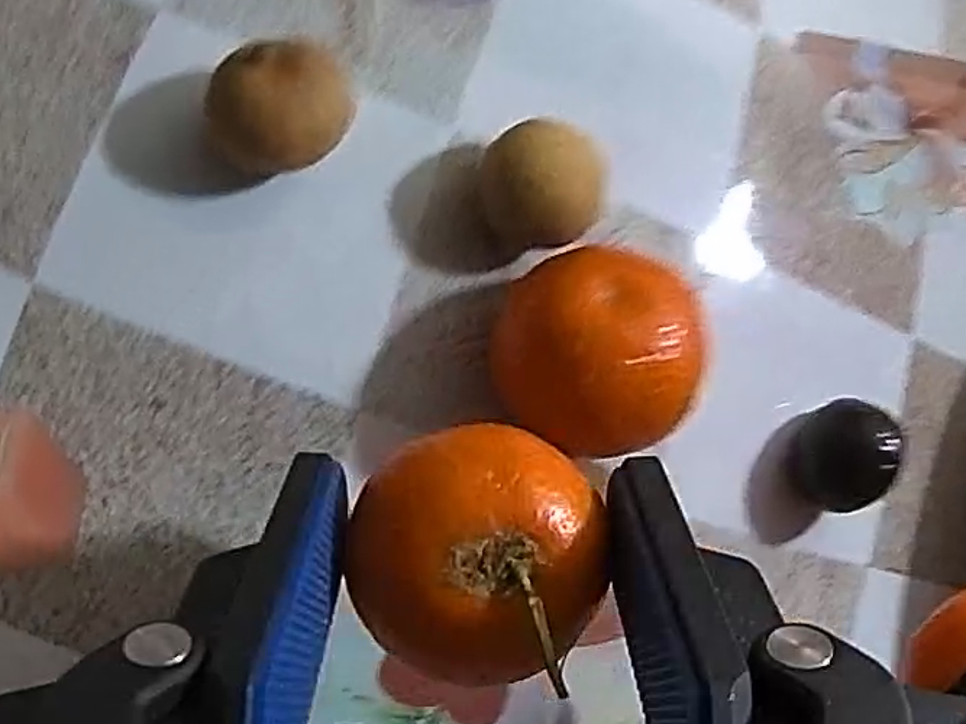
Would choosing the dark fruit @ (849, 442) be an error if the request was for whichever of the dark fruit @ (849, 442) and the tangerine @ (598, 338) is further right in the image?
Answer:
No
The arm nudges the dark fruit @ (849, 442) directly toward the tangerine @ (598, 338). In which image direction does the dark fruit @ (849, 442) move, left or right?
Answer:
Left
